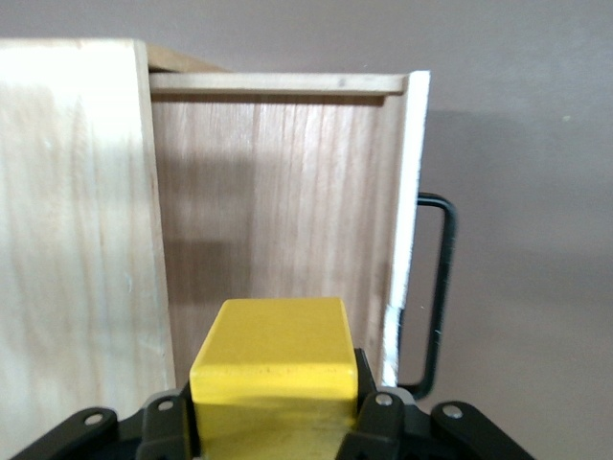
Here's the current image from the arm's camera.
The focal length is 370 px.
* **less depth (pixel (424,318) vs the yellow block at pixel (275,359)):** the yellow block at pixel (275,359)
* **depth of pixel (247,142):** 11 inches
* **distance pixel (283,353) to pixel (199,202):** 8 inches
